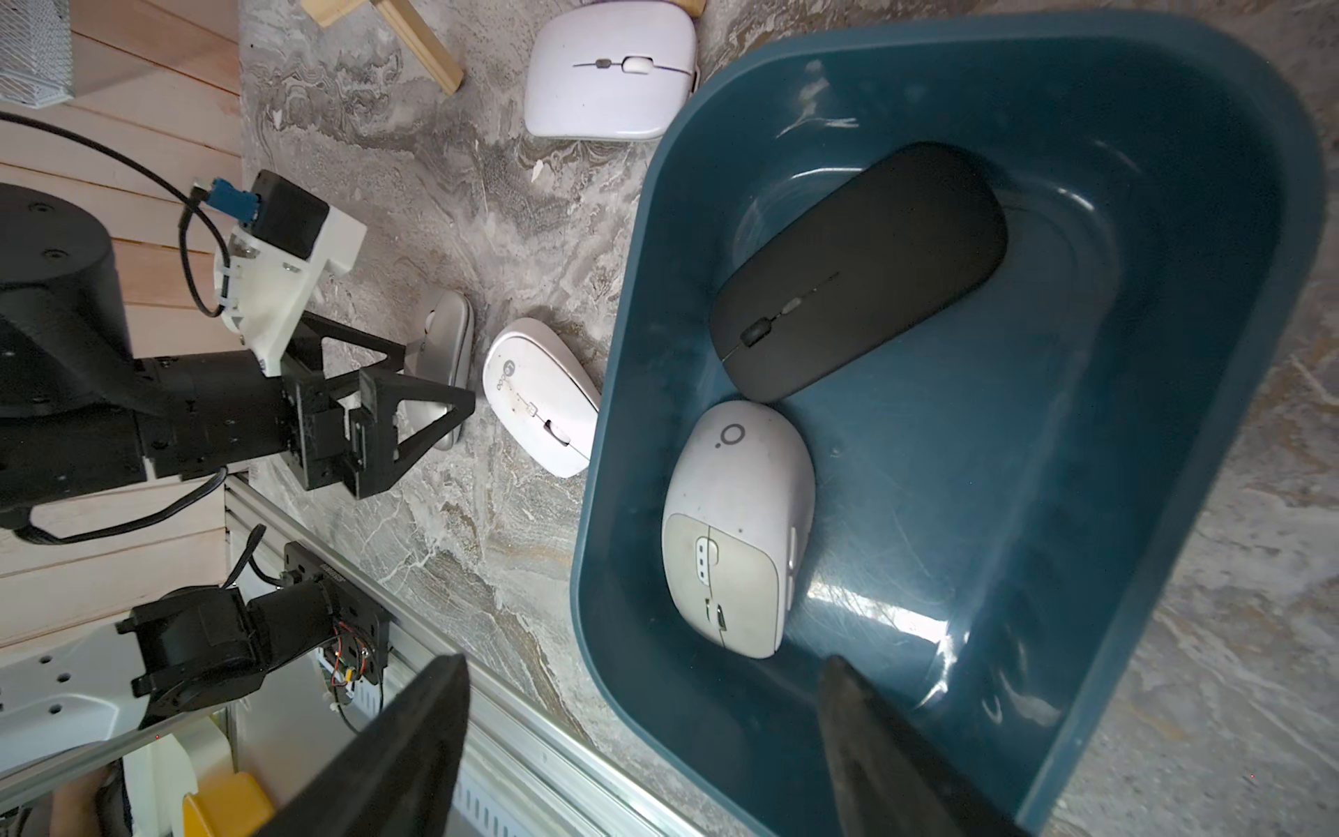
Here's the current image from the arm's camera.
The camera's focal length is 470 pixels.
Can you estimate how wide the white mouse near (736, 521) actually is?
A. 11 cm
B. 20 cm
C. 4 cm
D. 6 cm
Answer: D. 6 cm
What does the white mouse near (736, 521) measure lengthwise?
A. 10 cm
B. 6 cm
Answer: A. 10 cm
